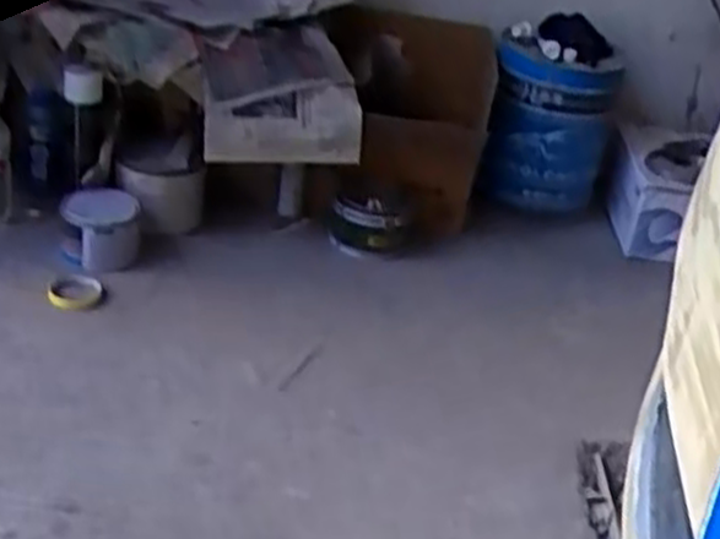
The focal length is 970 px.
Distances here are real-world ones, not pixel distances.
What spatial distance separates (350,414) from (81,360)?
1.268 ft

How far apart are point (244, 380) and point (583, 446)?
50.5 cm

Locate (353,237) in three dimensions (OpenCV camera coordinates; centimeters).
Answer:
(-1.1, -5.8, 174.1)

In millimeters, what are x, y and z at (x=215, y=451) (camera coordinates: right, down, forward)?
(-186, 235, 1257)

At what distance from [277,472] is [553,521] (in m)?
0.37

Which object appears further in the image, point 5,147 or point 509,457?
point 5,147

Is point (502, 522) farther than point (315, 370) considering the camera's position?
No

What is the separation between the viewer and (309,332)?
4.943 ft

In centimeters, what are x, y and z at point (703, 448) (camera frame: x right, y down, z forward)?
(18.4, 9.6, 52.0)

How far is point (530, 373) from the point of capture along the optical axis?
1506mm

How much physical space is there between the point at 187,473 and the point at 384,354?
390 millimetres

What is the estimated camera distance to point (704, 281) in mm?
569

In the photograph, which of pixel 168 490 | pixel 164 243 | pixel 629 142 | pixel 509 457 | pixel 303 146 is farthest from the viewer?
pixel 629 142

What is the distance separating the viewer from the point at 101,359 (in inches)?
53.97

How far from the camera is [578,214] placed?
1.96 m

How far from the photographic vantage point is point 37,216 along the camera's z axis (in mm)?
1700

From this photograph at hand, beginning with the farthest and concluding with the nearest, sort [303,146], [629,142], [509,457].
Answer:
[629,142], [303,146], [509,457]

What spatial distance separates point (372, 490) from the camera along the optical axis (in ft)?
4.10

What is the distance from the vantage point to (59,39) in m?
1.59

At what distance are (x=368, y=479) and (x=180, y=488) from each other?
0.782 feet

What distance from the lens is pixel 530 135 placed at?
1836 millimetres

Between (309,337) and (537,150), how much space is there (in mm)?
656

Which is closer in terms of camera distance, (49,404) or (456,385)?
(49,404)
